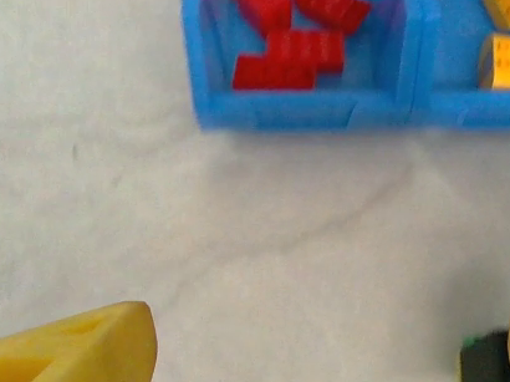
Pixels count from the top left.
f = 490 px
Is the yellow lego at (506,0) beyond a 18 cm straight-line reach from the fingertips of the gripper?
yes
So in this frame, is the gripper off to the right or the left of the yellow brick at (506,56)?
left
